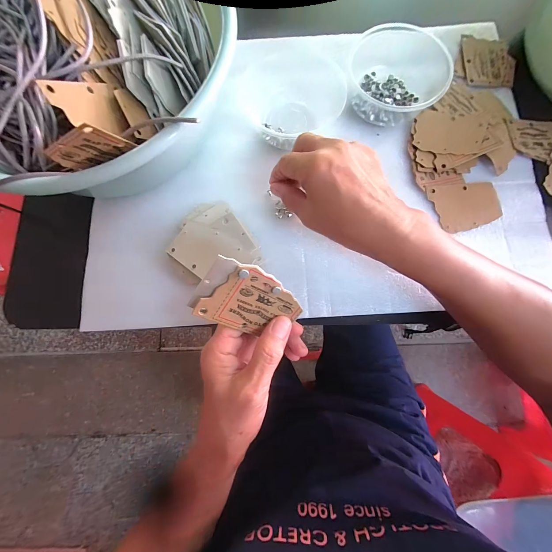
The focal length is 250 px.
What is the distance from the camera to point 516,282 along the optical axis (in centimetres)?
19.1

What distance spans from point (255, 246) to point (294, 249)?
0.143ft

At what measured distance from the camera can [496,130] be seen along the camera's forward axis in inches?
11.55

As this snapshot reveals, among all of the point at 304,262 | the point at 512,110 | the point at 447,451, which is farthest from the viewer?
the point at 447,451

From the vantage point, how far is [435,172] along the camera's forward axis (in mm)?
292

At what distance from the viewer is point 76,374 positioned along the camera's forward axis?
3.297 feet

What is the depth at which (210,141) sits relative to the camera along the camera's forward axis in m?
0.297

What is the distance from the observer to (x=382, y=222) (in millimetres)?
190

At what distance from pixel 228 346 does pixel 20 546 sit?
1.495 metres

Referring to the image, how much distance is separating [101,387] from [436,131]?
127.6 centimetres

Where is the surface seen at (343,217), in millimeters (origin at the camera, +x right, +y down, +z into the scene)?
(53, -46, 198)

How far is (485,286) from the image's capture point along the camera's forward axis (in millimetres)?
187

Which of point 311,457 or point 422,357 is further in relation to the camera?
point 422,357

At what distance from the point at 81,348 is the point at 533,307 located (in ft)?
4.302

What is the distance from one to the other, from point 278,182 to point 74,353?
1189mm

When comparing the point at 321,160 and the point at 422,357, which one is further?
the point at 422,357

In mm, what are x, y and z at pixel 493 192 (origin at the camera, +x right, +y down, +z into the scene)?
(248, -95, 286)

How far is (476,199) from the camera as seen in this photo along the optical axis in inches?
11.26

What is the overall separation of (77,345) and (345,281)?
118.7cm

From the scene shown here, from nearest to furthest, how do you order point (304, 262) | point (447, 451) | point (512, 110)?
point (304, 262)
point (512, 110)
point (447, 451)

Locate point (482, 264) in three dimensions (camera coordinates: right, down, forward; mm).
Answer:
(160, -9, 194)

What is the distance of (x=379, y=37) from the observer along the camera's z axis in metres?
0.296
